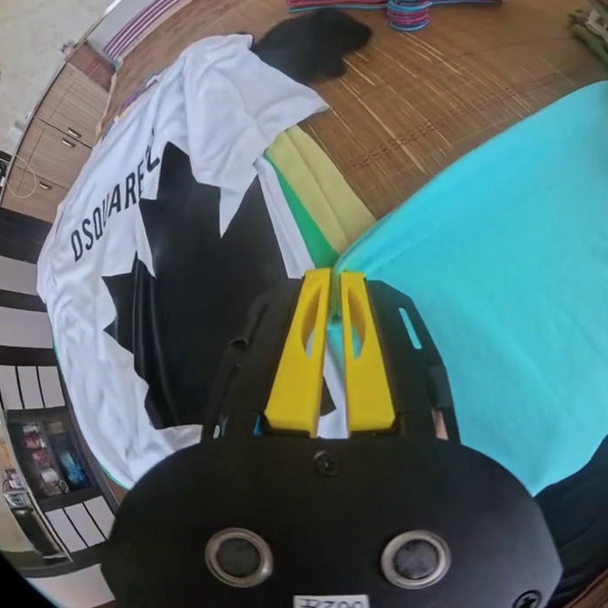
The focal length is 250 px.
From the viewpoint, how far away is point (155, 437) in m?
0.226

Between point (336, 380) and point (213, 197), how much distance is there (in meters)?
0.199

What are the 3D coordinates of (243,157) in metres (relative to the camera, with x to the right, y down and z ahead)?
(-0.060, -0.134, 0.205)

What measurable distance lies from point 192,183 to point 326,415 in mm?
256

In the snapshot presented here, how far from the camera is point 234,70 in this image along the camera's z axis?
218 mm

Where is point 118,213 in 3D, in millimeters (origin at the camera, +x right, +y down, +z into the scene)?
(-302, -130, 320)

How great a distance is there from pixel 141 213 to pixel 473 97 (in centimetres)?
46.0

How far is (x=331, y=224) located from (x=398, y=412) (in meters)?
0.174

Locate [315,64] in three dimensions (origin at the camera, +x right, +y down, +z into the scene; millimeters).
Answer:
(5, -339, 250)

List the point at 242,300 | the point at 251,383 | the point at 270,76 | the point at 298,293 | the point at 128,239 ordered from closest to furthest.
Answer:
the point at 251,383 → the point at 298,293 → the point at 242,300 → the point at 270,76 → the point at 128,239

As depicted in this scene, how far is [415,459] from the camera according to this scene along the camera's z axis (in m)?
0.048

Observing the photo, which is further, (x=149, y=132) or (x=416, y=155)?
(x=149, y=132)

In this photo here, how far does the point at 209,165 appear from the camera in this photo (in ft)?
0.712

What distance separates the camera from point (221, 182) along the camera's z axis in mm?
215

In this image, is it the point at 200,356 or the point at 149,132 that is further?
the point at 149,132

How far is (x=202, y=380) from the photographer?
218 mm

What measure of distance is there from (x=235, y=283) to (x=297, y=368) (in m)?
0.145

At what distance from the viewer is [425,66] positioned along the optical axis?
0.693 feet

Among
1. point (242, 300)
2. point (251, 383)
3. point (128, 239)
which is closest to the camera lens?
point (251, 383)

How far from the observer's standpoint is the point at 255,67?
0.770ft

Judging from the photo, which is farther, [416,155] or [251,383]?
[416,155]

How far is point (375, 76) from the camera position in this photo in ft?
0.783

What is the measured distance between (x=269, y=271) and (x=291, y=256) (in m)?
0.021
